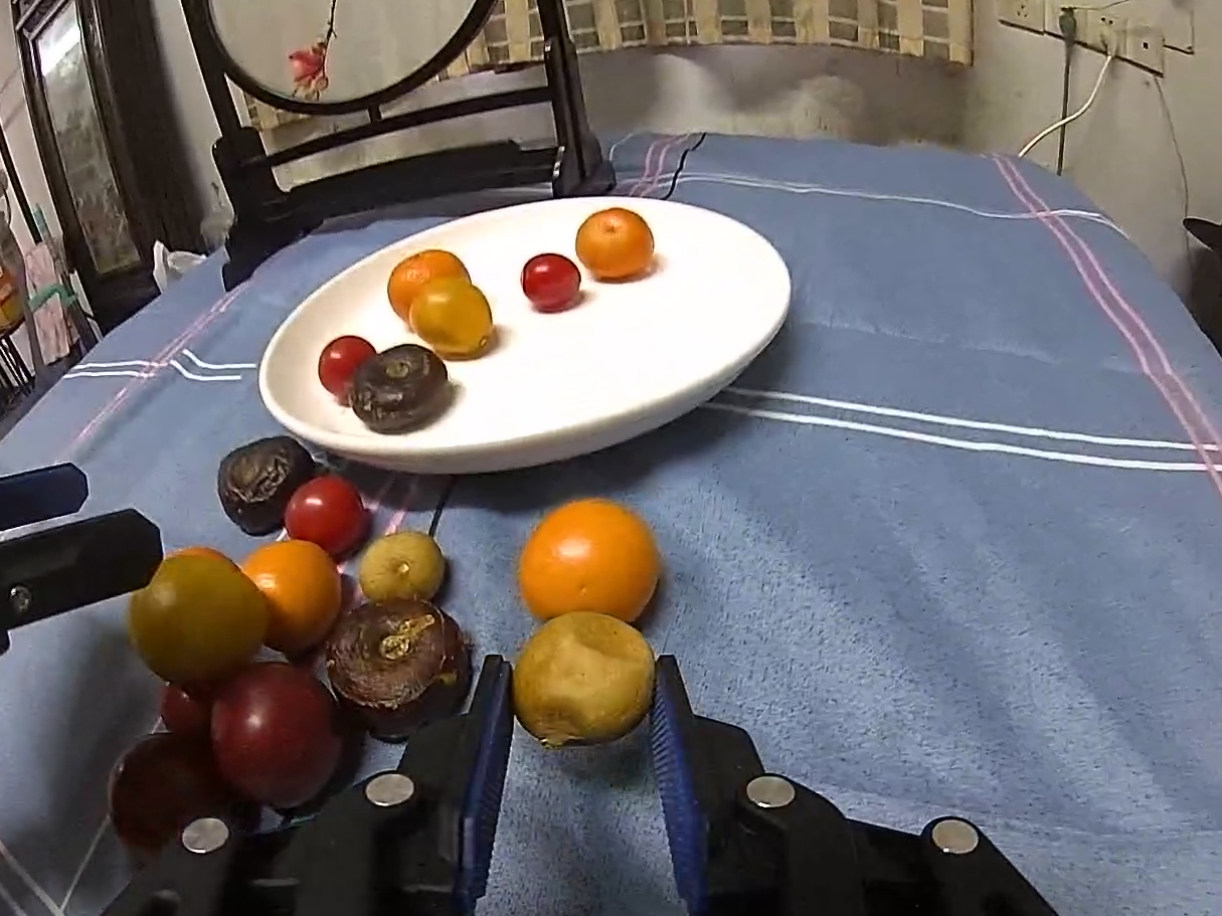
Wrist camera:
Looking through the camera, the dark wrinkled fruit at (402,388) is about 0.241 metres away.
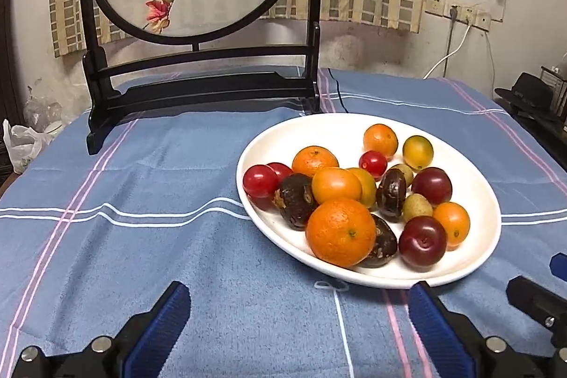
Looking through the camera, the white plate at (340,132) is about 0.345 metres away.
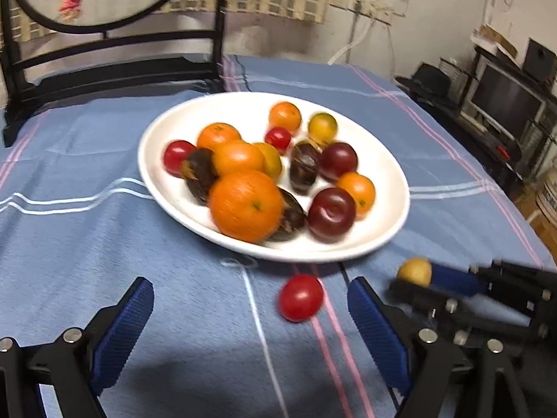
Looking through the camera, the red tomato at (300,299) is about 0.150 metres away.
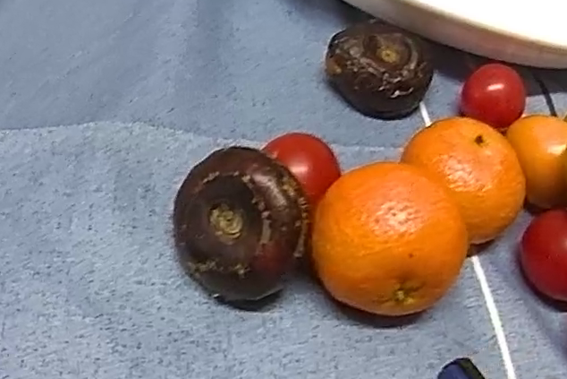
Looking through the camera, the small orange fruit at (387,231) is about 0.133 metres away.
